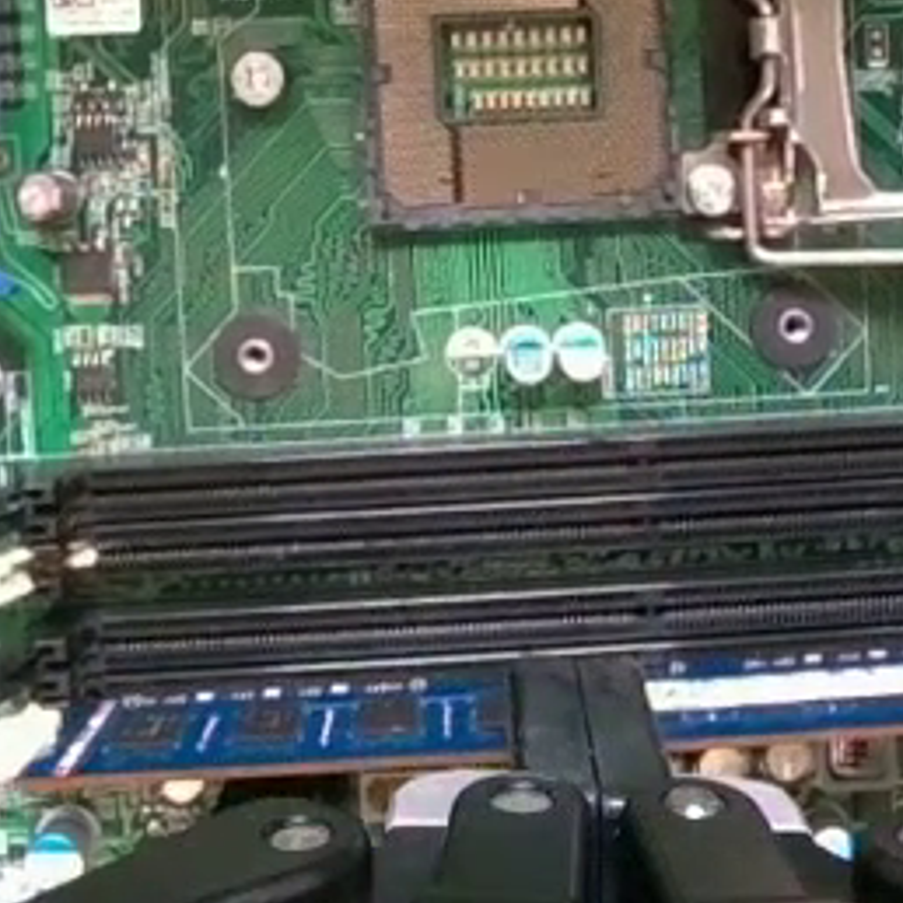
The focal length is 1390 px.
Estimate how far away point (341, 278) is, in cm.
19.1
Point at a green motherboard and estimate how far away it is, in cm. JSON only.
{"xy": [229, 225], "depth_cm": 19.0}
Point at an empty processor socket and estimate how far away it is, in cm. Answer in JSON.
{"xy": [519, 68], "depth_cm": 19.0}
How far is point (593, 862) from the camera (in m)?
0.114
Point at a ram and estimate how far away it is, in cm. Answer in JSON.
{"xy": [267, 729], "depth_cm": 17.4}
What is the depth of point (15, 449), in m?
0.190
